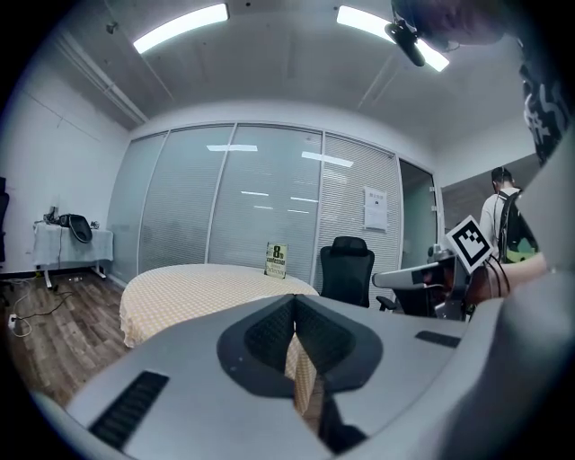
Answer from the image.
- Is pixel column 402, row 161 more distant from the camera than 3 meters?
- no
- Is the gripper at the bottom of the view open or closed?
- The gripper looks closed, with its dark fingertips meeting at the far end.
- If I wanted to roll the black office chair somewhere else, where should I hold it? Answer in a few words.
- By its backrest
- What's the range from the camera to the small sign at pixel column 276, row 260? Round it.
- 1.0 meters
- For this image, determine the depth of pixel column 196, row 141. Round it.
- 1.3 meters
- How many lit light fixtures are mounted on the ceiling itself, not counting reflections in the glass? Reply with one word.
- Two
